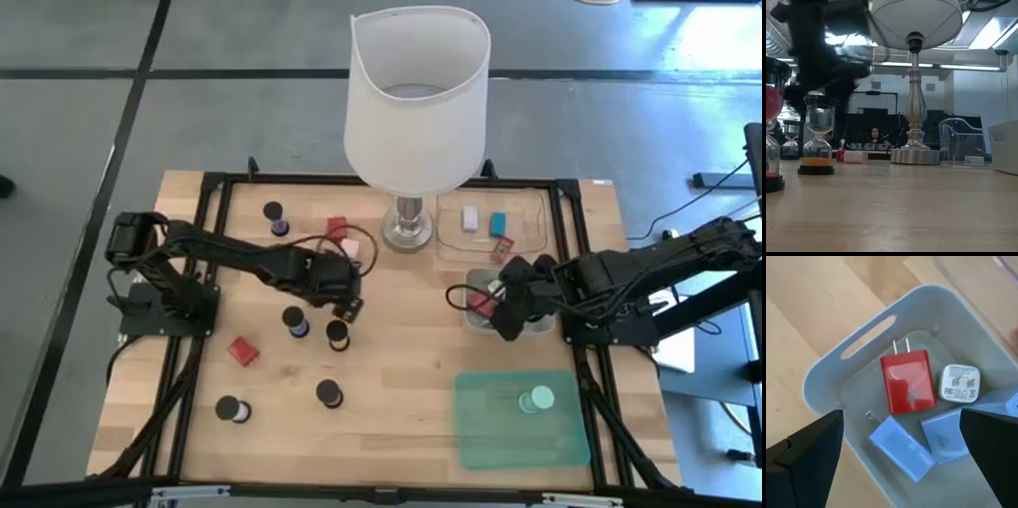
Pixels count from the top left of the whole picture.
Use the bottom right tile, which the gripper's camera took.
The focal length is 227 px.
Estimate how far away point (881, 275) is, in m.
0.257
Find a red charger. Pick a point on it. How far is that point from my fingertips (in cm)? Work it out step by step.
Where the fingertips would meet: at (905, 420), depth ≈ 10.9 cm
Red charger: at (907, 383), depth ≈ 21.2 cm
Ahead = object depth - fingertip depth = 21.2 - 10.9 = 10.3 cm
Right of the fingertips ≈ 1.1 cm
Down from the fingertips ≈ -1.7 cm
Total distance = √(ahead² + right² + down²) = √(10.3² + 1.1² + (-1.7)²) = 10.5 cm
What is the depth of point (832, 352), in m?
0.168
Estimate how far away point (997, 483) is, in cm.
8.1
